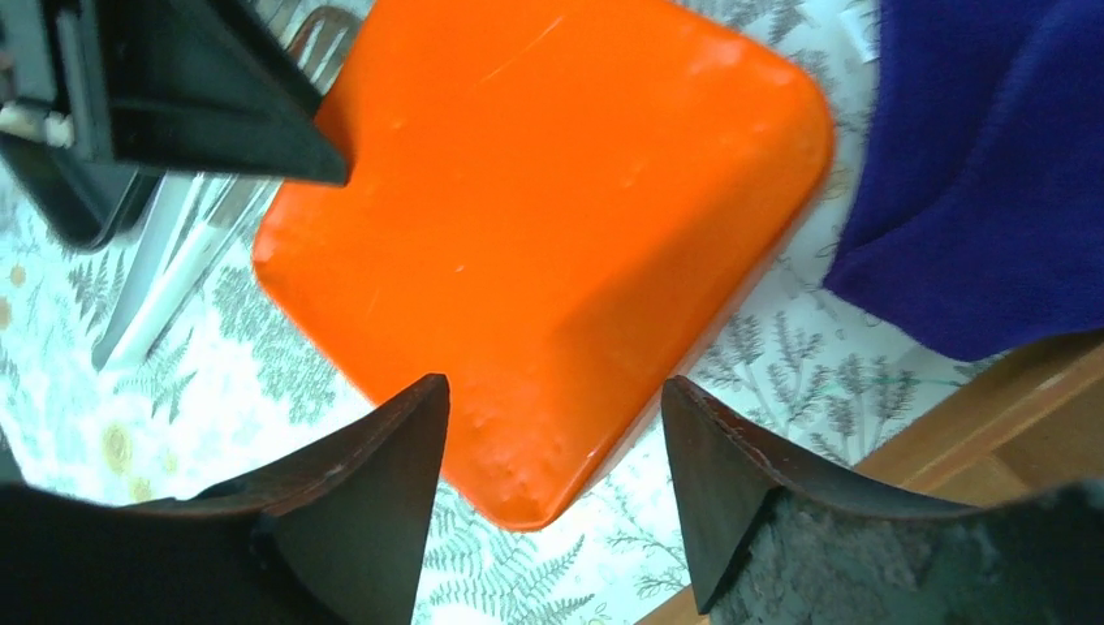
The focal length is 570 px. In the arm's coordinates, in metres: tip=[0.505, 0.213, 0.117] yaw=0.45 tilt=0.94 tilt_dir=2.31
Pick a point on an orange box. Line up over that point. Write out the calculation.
Orange box: pixel (585, 142)
Where the gripper would land: (602, 374)
Offset right in the picture ≈ -0.006 m
Offset up in the picture ≈ 0.080 m
Picture right, in the arm's axes = (cos(yaw), sin(yaw)) = (cos(0.45), sin(0.45)) = (0.900, 0.435)
Picture up, in the arm's axes = (-sin(yaw), cos(yaw)) = (-0.435, 0.900)
Move = offset right × picture right + offset up × picture up = -0.006 × (0.900, 0.435) + 0.080 × (-0.435, 0.900) = (-0.040, 0.069) m
New position = tip + move = (0.505, 0.213) + (-0.040, 0.069) = (0.465, 0.282) m
Distance to move = √((-0.040)² + 0.069²) = 0.080 m
Lined up before moving (within 0.02 m)? 0.080 ≥ 0.02, so no
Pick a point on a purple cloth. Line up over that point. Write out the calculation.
Purple cloth: pixel (967, 261)
Where the gripper would land: (602, 374)
Offset right in the picture ≈ 0.112 m
Offset up in the picture ≈ 0.037 m
Picture right, in the arm's axes = (cos(yaw), sin(yaw)) = (cos(0.45), sin(0.45)) = (0.900, 0.435)
Picture up, in the arm's axes = (-sin(yaw), cos(yaw)) = (-0.435, 0.900)
Move = offset right × picture right + offset up × picture up = 0.112 × (0.900, 0.435) + 0.037 × (-0.435, 0.900) = (0.085, 0.082) m
New position = tip + move = (0.505, 0.213) + (0.085, 0.082) = (0.590, 0.295) m
Distance to move = √(0.085² + 0.082²) = 0.118 m
Lined up before moving (within 0.02 m)? 0.118 ≥ 0.02, so no
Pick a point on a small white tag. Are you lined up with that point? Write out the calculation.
Small white tag: pixel (861, 29)
Where the gripper would land: (602, 374)
Offset right in the picture ≈ 0.086 m
Offset up in the picture ≈ 0.130 m
Picture right, in the arm's axes = (cos(yaw), sin(yaw)) = (cos(0.45), sin(0.45)) = (0.900, 0.435)
Picture up, in the arm's axes = (-sin(yaw), cos(yaw)) = (-0.435, 0.900)
Move = offset right × picture right + offset up × picture up = 0.086 × (0.900, 0.435) + 0.130 × (-0.435, 0.900) = (0.021, 0.154) m
New position = tip + move = (0.505, 0.213) + (0.021, 0.154) = (0.526, 0.367) m
Distance to move = √(0.021² + 0.154²) = 0.155 m
Lined up (within 0.02 m)? 0.155 ≥ 0.02, so no
